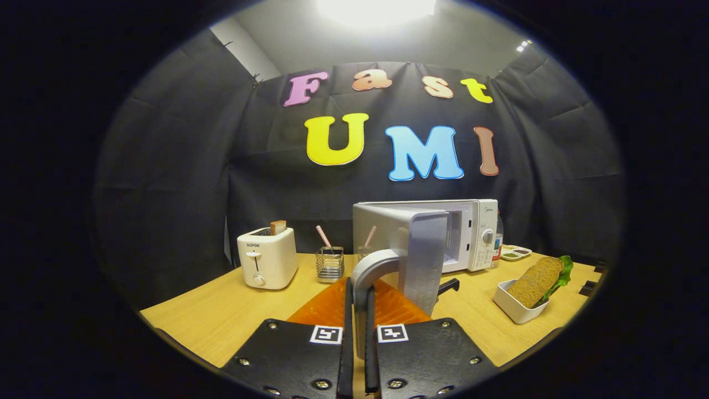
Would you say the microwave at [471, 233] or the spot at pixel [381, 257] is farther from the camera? The microwave at [471, 233], I'd say.
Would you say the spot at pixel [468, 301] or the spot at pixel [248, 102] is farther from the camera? The spot at pixel [248, 102], I'd say.
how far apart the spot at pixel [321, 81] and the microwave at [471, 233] 115.6 centimeters or so.
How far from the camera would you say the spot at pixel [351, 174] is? It's roughly 76.6 centimeters from the lens.
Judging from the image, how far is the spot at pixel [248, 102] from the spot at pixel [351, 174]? I get 94.1 centimeters.
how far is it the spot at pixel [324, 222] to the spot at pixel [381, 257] It comes to 68.0 centimeters.
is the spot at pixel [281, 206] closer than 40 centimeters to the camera no
